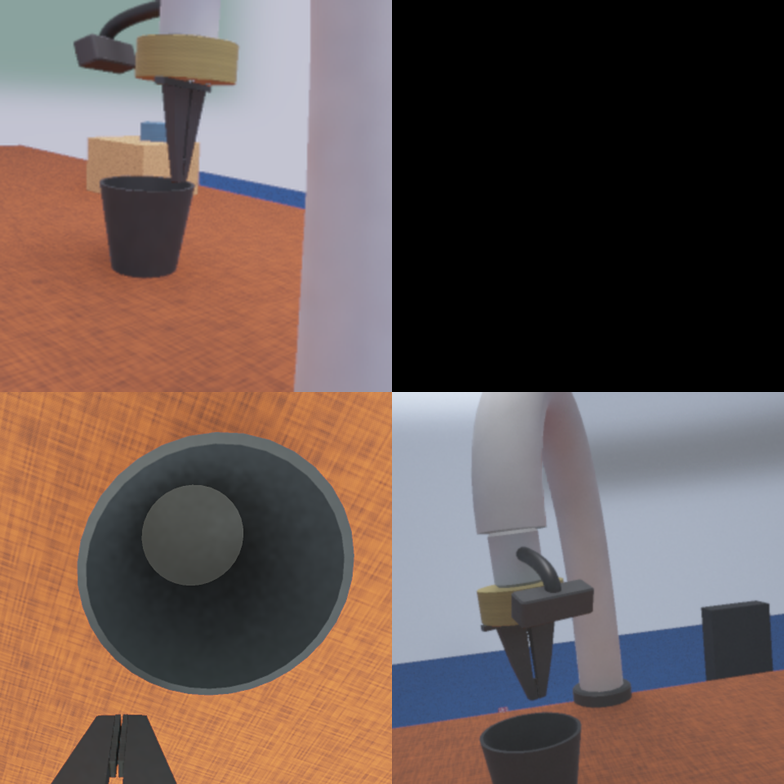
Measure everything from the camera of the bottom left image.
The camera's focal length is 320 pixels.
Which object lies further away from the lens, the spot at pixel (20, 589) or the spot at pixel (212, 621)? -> The spot at pixel (20, 589) sits farther back.
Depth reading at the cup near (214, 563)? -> Approximately 188 millimetres.
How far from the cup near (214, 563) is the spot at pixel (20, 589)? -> Around 120 millimetres.
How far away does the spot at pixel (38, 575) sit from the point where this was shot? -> Approximately 183 millimetres.
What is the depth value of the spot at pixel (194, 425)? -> That's 166 millimetres.
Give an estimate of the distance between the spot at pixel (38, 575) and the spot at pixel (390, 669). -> I'd say 232 millimetres.
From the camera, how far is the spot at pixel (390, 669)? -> Its depth is about 228 millimetres.
